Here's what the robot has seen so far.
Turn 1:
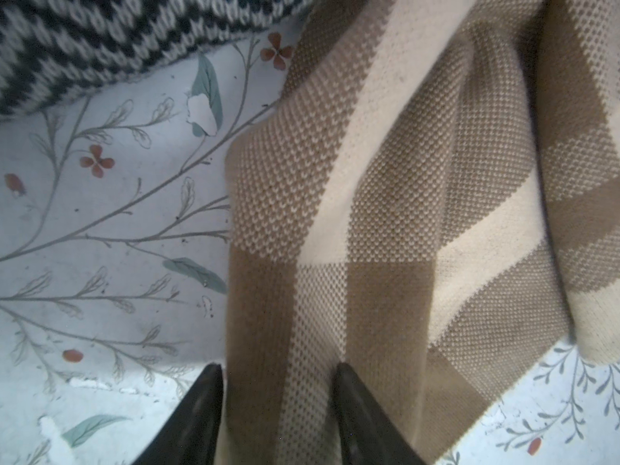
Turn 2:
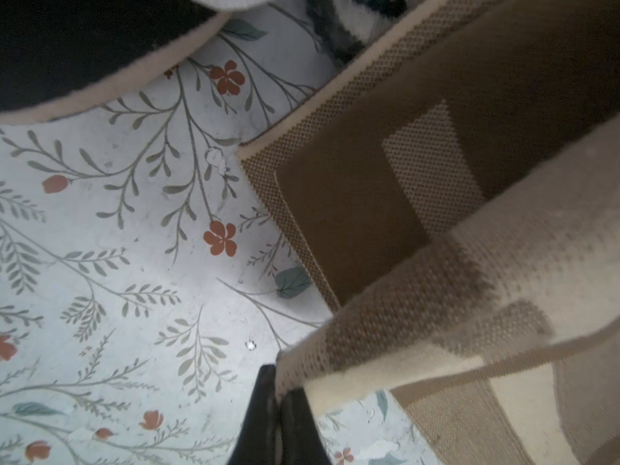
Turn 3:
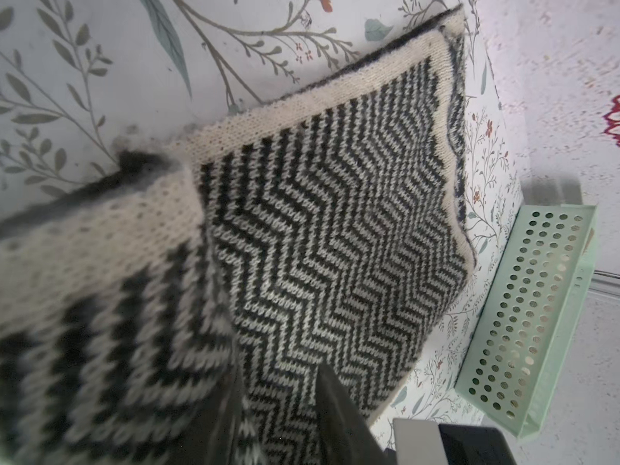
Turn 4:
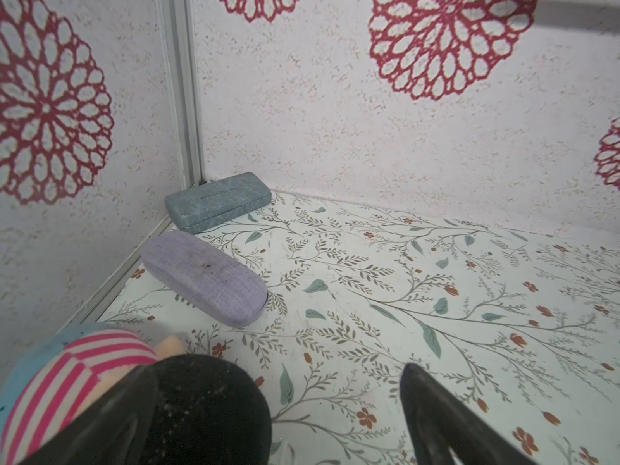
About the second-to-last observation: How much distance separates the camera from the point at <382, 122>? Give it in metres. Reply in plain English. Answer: Relative to the camera, the point at <382, 122> sits at a depth of 0.178m.
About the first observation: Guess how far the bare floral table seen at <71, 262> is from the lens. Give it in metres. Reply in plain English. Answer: Measured from the camera, the bare floral table seen at <71, 262> is 0.098m away.
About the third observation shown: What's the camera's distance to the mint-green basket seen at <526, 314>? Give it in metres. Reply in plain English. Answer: Judging by eye, the mint-green basket seen at <526, 314> is 0.415m from the camera.
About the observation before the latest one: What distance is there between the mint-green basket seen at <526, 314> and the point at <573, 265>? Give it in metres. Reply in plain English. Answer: The straight-line distance between the mint-green basket seen at <526, 314> and the point at <573, 265> is 0.086m.
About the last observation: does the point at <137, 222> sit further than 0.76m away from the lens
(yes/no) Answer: no
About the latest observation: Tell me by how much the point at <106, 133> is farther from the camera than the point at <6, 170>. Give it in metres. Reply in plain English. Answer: The depth gap between the point at <6, 170> and the farther point at <106, 133> is 0.096m.
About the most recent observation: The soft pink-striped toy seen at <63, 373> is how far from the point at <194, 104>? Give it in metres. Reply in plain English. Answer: A string stretched from the point at <194, 104> to the soft pink-striped toy seen at <63, 373> would measure 0.410m.
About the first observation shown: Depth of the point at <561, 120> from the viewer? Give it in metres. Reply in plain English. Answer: Relative to the camera, the point at <561, 120> sits at a depth of 0.112m.
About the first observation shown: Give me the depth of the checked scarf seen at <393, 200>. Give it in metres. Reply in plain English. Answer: Measured from the camera, the checked scarf seen at <393, 200> is 0.099m away.
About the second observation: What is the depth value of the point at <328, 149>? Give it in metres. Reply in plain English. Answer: Looking through the camera, the point at <328, 149> is about 0.126m away.
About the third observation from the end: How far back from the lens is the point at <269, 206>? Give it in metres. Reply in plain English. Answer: The z-distance from the camera to the point at <269, 206> is 0.134m.
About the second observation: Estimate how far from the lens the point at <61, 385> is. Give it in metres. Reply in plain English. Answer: The distance from the camera to the point at <61, 385> comes out to 0.122m.
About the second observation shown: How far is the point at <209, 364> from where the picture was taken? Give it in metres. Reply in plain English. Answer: The range from the camera to the point at <209, 364> is 0.141m.
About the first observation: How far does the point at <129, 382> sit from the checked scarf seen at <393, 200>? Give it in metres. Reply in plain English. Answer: A straight line from the checked scarf seen at <393, 200> to the point at <129, 382> would be 0.132m long.
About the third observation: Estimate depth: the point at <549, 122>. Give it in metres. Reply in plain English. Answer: The estimated depth of the point at <549, 122> from the camera is 0.368m.
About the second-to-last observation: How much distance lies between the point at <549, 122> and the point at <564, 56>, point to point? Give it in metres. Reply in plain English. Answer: Taking depth into account, the point at <549, 122> and the point at <564, 56> are 0.094m apart.
